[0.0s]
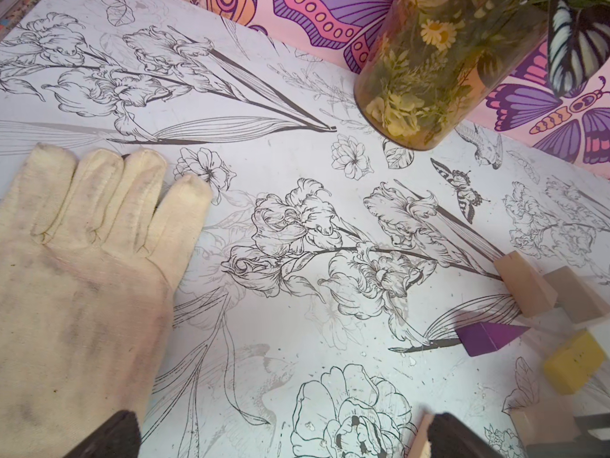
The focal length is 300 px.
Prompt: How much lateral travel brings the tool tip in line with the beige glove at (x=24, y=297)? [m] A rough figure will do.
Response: 0.16m left

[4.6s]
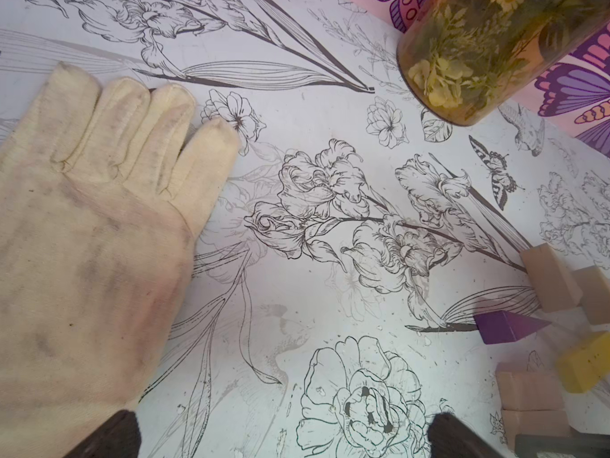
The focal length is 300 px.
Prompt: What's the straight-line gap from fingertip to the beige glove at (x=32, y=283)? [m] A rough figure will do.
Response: Approx. 0.17m

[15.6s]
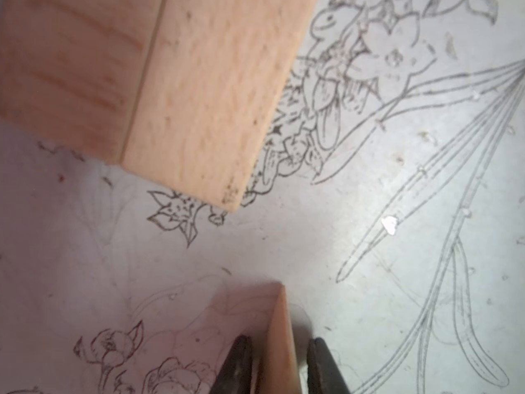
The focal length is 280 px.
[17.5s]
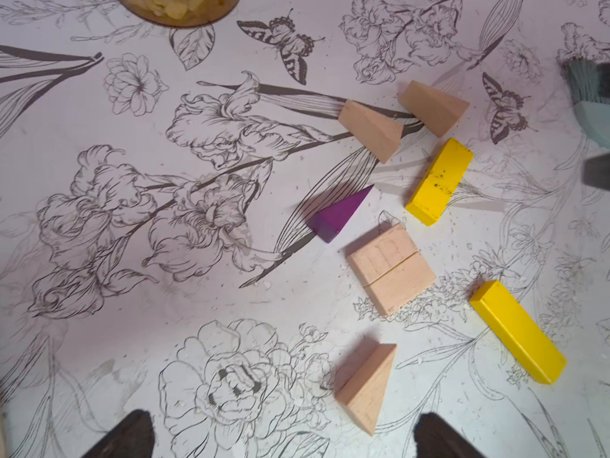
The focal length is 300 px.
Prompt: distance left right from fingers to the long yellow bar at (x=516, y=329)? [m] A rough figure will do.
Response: 0.21m right

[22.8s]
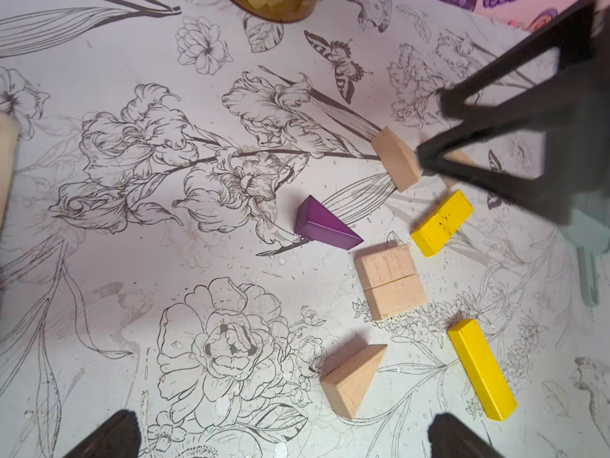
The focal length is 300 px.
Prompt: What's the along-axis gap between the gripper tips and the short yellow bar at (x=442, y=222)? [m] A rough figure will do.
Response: Approx. 0.25m

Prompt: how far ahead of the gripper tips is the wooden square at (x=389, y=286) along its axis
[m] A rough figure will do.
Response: Approx. 0.19m

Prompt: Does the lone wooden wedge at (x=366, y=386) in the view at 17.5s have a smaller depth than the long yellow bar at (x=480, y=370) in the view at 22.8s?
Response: Yep

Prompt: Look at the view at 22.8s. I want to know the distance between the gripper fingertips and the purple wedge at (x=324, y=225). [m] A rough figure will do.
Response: Approx. 0.19m

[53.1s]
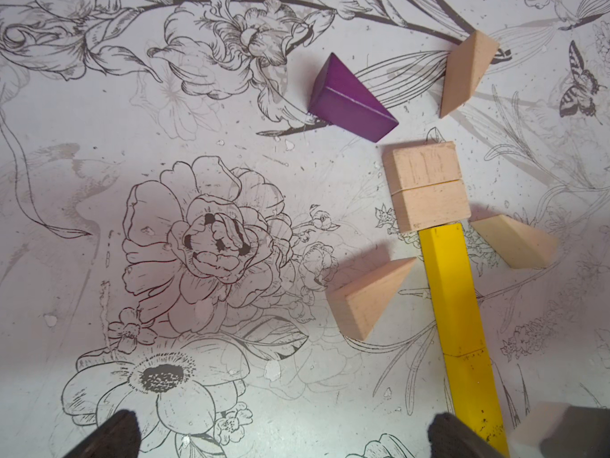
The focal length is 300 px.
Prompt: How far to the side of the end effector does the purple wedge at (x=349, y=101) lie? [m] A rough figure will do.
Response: 0.04m right

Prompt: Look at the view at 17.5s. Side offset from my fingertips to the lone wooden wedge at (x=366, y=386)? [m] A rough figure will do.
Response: 0.06m right

